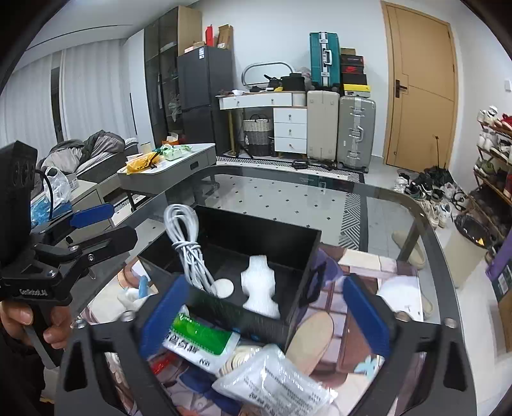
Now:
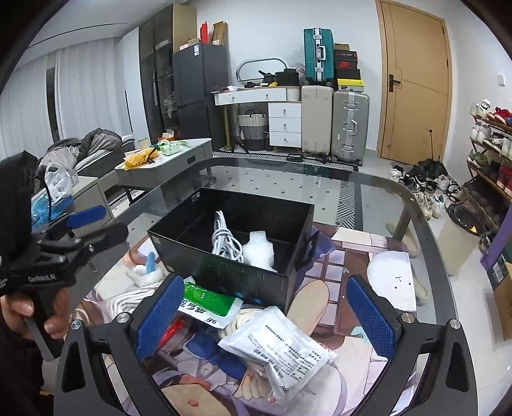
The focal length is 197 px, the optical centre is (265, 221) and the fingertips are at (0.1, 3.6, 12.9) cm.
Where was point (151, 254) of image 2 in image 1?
[143, 278]
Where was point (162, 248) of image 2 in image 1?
[152, 274]
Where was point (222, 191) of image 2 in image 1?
[219, 209]
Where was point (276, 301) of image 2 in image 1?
[275, 340]
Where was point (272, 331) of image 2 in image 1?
[270, 373]
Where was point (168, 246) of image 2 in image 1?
[158, 273]
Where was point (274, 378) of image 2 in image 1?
out of view
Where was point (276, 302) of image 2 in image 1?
[275, 340]
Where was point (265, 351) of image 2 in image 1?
[262, 394]
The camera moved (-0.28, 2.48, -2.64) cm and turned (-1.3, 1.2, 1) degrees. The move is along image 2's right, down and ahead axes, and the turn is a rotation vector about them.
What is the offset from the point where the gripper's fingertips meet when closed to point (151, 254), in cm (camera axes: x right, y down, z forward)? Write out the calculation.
Match in image 1: (143, 278)
Lens distortion: too large to triangulate
Depth ≈ 23.1 cm
Right of the camera ≈ -15.4 cm
Down from the camera ≈ 4.5 cm
Offset = (right, down, depth) − fingertips = (-15.4, 4.5, 23.1) − (0.1, 3.6, 12.9) = (-15.5, 0.9, 10.2) cm
If I closed now, would that point be between the fingertips? no
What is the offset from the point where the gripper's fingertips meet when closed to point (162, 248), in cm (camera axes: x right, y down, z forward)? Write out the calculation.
Match in image 1: (152, 274)
Lens distortion: too large to triangulate
Depth ≈ 21.5 cm
Right of the camera ≈ -12.7 cm
Down from the camera ≈ 3.3 cm
Offset = (right, down, depth) − fingertips = (-12.7, 3.3, 21.5) − (0.1, 3.6, 12.9) = (-12.8, -0.3, 8.6) cm
If I closed now, would that point be between the fingertips? no
